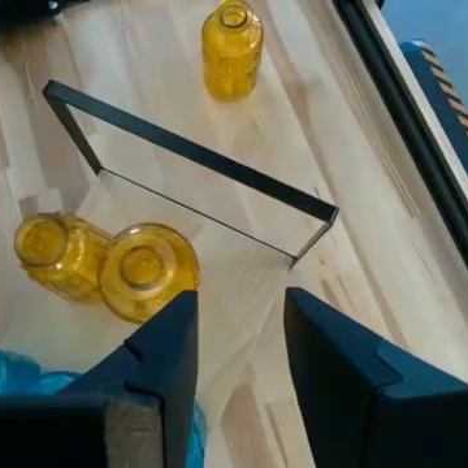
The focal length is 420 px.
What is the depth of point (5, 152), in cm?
46.0
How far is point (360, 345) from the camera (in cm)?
7.2
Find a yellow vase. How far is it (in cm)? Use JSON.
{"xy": [233, 27], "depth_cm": 38.2}
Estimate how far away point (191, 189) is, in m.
0.441
